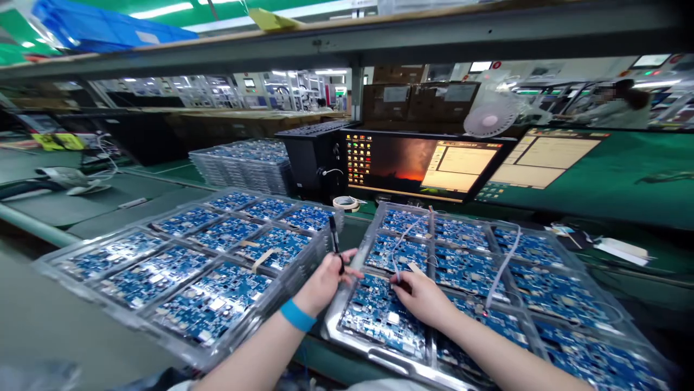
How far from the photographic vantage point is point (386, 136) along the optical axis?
0.50 m

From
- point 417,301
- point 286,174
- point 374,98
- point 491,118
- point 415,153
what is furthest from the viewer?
point 374,98

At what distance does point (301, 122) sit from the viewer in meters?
1.10

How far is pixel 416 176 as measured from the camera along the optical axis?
22.32 inches

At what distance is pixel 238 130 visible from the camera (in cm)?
116.3

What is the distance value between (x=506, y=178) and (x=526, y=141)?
0.15 m

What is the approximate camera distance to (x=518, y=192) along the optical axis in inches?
21.33

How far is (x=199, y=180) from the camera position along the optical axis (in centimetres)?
93.3

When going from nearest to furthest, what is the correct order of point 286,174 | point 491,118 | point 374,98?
point 491,118 < point 286,174 < point 374,98

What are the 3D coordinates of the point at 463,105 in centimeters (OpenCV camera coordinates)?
(46.8, -50.8, 73.4)

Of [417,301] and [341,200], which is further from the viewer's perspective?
[341,200]

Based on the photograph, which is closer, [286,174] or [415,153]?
[415,153]

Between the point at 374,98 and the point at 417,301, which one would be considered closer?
the point at 417,301

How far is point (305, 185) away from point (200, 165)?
0.54m

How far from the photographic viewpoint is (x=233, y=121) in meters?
1.15

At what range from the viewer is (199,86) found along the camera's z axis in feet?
13.93

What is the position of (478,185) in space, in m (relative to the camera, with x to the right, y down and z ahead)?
(0.394, -0.041, 0.543)

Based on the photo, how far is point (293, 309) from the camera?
243 mm

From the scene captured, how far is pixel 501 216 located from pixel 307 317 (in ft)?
2.70

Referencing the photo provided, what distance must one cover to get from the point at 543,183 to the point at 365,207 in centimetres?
55.1

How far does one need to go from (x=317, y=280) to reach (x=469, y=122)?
531 millimetres

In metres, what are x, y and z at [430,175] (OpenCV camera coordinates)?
(0.246, -0.083, 0.554)

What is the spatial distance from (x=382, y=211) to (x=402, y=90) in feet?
2.33
